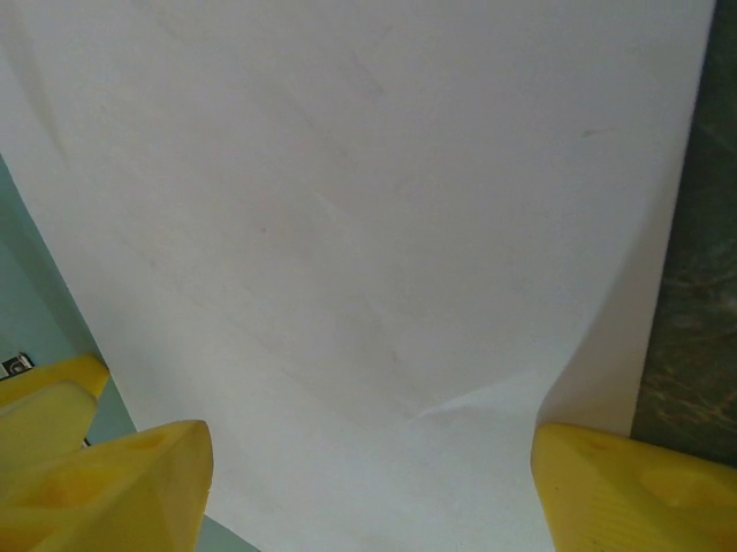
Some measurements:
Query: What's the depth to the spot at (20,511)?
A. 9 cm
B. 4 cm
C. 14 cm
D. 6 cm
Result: D.
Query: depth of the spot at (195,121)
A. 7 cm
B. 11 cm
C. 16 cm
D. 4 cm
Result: B.
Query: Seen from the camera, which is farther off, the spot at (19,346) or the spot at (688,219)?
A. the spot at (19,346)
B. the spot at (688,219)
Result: A.
